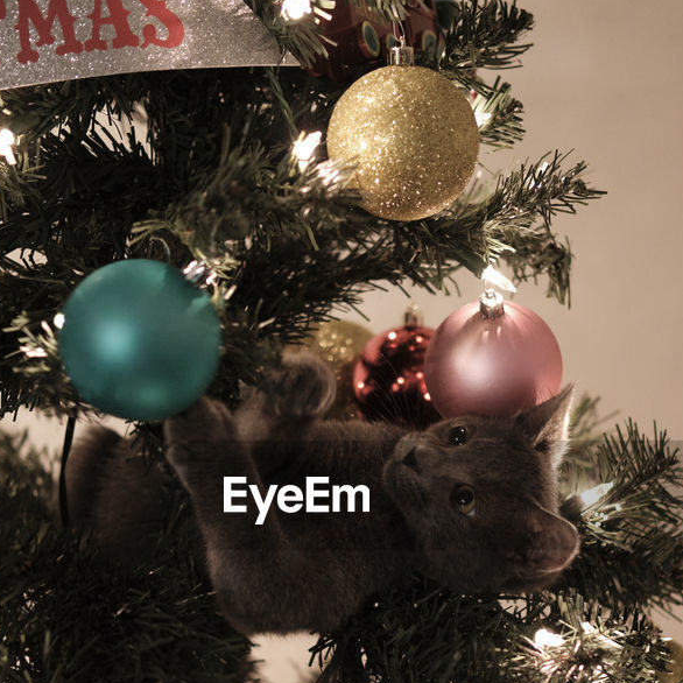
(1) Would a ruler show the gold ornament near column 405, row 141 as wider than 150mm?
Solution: no
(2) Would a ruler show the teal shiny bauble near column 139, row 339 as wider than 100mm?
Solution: no
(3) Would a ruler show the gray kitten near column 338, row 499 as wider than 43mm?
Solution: yes
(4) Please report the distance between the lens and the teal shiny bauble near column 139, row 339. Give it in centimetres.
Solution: 44.1cm
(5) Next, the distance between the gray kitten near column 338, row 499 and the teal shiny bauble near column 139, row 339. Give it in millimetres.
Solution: 123mm
